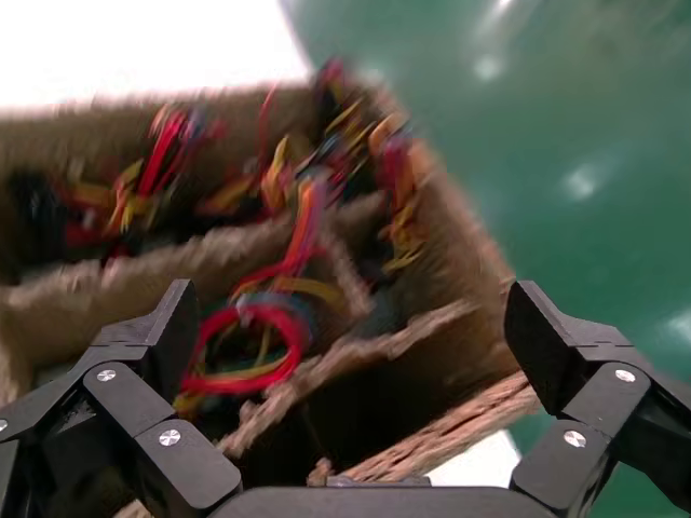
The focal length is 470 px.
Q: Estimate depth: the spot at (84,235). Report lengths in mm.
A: 293 mm
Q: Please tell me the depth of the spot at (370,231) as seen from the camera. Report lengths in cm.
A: 33.7 cm
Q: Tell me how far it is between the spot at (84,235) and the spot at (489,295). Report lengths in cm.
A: 26.2 cm
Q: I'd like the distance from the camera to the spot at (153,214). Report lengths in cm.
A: 28.5 cm
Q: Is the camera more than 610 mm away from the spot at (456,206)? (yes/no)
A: no
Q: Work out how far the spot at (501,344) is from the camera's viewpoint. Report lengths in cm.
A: 30.4 cm
